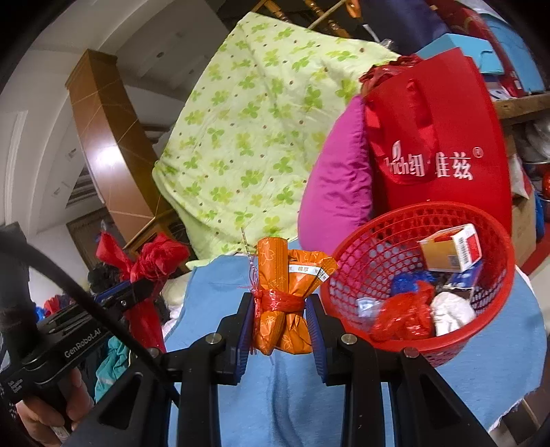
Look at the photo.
(1) How far away does the crumpled red bag at 406,316 sit from the point where this was shot?
Solution: ~15.9 cm
(2) Need depth of the small red-and-tan carton at 450,251 from the camera.
Solution: ~18.4 cm
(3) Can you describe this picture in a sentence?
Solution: A gripper holds a crumpled orange item over a bed or couch with a blue cover, next to a red basket of small packages, a large red bag and some cushions, while a second gripper is visible on the left.
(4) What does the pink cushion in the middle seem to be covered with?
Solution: Smooth, shiny fabric
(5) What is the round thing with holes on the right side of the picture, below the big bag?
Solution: It is a red plastic basket with small packages inside.
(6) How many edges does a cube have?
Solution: A cube has twelve edges.
